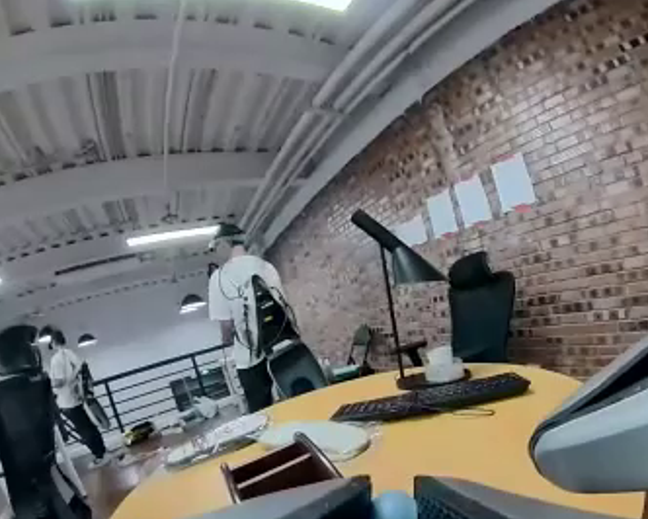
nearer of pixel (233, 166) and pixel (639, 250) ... pixel (639, 250)
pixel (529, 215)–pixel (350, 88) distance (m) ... 1.66
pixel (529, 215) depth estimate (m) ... 1.47
